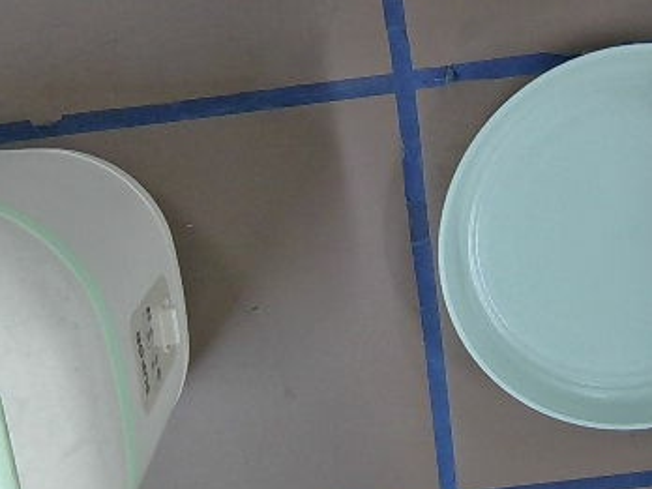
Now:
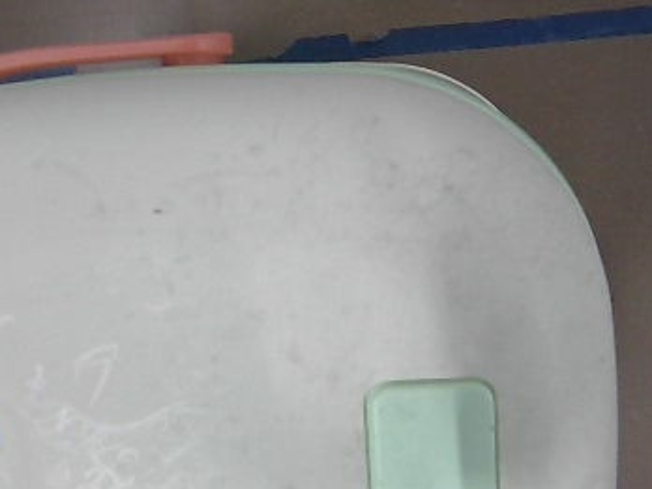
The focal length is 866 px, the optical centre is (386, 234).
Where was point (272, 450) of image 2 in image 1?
out of view
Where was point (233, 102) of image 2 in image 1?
out of view
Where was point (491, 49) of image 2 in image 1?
[140, 127]
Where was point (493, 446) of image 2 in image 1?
[3, 427]
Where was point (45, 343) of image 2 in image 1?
out of view
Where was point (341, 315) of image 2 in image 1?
out of view
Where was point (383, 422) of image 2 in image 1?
out of view
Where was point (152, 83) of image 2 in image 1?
out of view
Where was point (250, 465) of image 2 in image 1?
out of view
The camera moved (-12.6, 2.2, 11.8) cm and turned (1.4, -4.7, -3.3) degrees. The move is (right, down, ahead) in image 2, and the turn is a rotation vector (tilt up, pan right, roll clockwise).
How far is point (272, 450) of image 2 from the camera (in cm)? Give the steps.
Match in image 1: out of view, so can't triangulate
Estimated depth ≈ 17.2 cm
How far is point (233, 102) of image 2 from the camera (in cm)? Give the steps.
Match in image 1: out of view, so can't triangulate
Estimated depth ≈ 16.9 cm
